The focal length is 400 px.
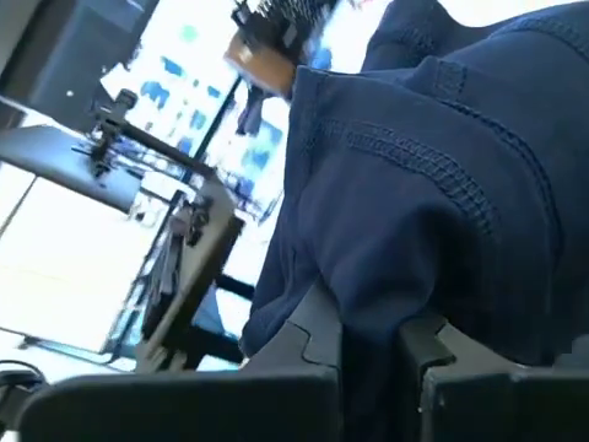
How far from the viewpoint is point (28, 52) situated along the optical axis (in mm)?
2866

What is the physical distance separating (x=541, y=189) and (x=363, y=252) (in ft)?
0.140

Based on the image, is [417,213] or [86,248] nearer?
[417,213]

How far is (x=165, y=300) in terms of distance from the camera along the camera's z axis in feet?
3.323

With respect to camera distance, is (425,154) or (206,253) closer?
(425,154)

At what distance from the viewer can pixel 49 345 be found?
2.873 metres

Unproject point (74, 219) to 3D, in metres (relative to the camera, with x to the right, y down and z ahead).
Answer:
(-1.527, -0.013, 2.864)

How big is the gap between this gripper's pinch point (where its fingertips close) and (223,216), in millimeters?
909

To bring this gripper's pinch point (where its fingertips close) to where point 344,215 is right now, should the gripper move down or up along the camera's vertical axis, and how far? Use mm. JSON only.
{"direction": "up", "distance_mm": 20}

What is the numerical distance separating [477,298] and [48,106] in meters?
3.467

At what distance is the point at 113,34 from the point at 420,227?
3.437 m

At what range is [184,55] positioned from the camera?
9.998 ft

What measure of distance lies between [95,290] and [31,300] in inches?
15.74

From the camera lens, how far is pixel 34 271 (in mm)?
2832

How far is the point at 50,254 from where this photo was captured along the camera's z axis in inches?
112.03

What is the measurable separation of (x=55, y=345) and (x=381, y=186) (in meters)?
3.391

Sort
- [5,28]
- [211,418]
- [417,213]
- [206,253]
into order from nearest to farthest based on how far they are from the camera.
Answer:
[211,418]
[417,213]
[206,253]
[5,28]

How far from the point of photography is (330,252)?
0.087 meters

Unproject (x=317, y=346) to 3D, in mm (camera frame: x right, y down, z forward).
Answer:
(4, 21, 65)

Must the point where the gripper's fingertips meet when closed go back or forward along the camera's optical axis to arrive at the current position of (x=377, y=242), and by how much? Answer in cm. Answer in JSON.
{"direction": "back", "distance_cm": 3.0}

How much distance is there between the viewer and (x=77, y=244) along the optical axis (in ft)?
9.455

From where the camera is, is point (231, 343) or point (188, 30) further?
point (188, 30)

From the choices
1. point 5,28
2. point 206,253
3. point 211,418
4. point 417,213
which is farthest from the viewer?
point 5,28

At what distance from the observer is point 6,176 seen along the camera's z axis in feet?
9.324

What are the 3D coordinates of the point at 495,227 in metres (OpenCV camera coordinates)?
(0.041, 0.001, 0.079)

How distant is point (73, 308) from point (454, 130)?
129.88 inches

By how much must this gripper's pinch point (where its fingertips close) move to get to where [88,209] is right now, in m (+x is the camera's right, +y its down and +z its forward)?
(-1.453, -0.101, 2.773)
